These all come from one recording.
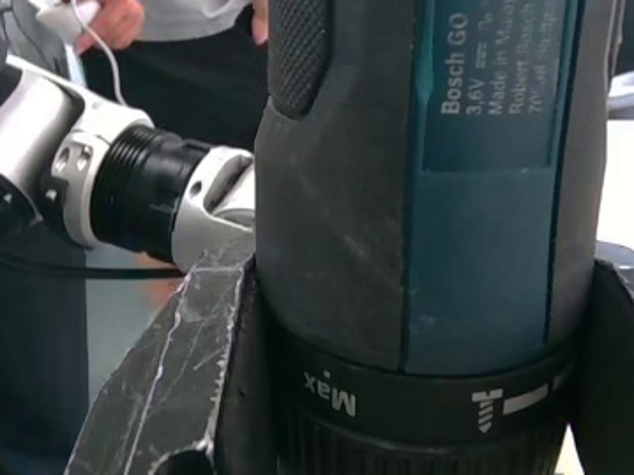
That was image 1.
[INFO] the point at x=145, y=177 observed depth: 11 in.
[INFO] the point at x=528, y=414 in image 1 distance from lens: 3 in.
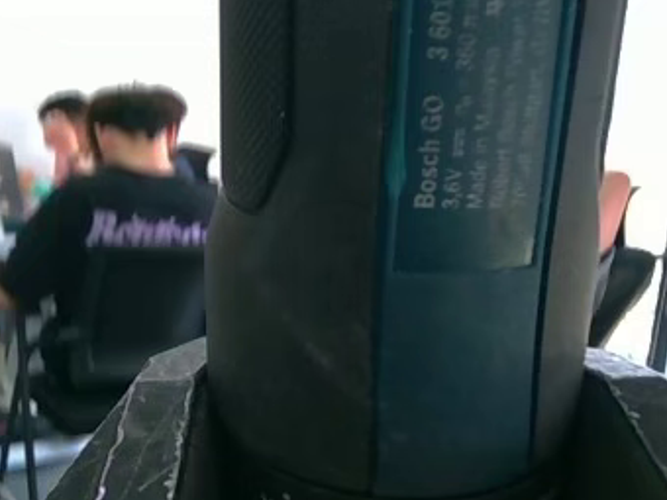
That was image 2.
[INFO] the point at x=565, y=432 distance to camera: 3 in.
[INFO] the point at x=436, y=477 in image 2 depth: 3 in.
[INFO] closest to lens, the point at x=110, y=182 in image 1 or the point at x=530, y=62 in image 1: The point at x=530, y=62 in image 1.
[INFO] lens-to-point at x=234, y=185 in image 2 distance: 3 in.
